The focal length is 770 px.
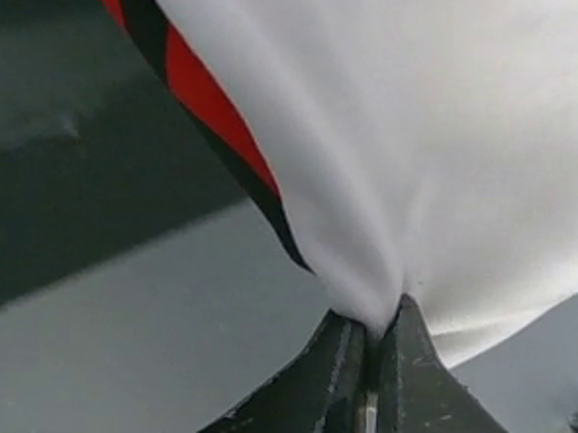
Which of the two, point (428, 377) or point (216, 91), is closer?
point (428, 377)

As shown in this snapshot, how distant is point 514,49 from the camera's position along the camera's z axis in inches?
5.07

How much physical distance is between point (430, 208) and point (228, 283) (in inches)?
6.07

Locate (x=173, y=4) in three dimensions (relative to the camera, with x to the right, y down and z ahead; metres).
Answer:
(-0.017, -0.032, 0.121)

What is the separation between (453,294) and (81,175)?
11.9 cm

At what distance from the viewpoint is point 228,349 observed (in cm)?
30.9

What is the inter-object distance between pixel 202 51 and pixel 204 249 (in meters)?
0.15

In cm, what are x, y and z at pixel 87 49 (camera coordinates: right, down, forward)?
(-4.8, -4.1, 19.8)

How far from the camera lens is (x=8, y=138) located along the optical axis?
203 millimetres

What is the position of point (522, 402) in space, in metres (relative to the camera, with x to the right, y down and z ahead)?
(0.164, 0.131, 0.521)

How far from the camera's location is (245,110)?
124 mm

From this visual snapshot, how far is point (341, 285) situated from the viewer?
5.24 inches

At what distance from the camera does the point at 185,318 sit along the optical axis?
11.18 inches

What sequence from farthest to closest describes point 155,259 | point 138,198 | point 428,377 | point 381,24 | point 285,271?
point 285,271, point 155,259, point 138,198, point 381,24, point 428,377

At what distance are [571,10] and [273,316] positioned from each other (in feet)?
0.67

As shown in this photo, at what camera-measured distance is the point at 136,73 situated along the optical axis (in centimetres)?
20.7

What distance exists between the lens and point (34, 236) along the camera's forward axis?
22.5cm

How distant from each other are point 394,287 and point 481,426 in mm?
52

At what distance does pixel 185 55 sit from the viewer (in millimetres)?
125

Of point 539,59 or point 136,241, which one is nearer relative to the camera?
point 539,59

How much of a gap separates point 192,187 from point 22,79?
6.2cm

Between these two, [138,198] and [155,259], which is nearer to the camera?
[138,198]

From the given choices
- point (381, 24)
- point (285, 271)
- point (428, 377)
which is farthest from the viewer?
point (285, 271)
